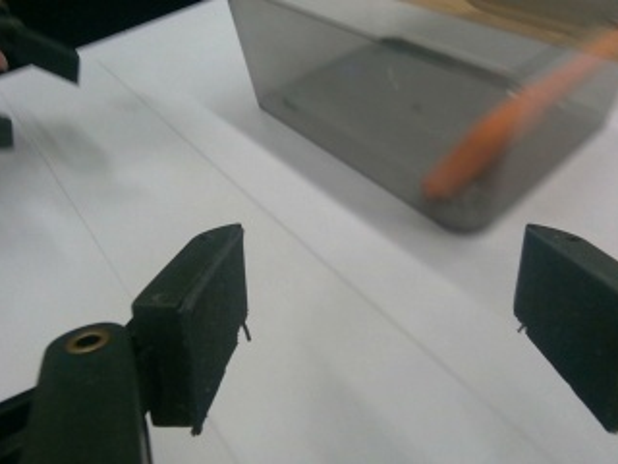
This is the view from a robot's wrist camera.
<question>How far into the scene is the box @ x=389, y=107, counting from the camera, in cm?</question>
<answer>21.3 centimetres</answer>
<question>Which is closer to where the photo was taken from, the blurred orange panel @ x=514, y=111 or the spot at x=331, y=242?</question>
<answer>The blurred orange panel @ x=514, y=111</answer>
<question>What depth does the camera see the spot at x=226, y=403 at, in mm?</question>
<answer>196 millimetres</answer>
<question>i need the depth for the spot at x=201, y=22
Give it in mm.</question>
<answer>498 millimetres</answer>
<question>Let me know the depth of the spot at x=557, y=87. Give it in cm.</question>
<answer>18.4 centimetres</answer>
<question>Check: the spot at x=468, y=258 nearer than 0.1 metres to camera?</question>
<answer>No</answer>
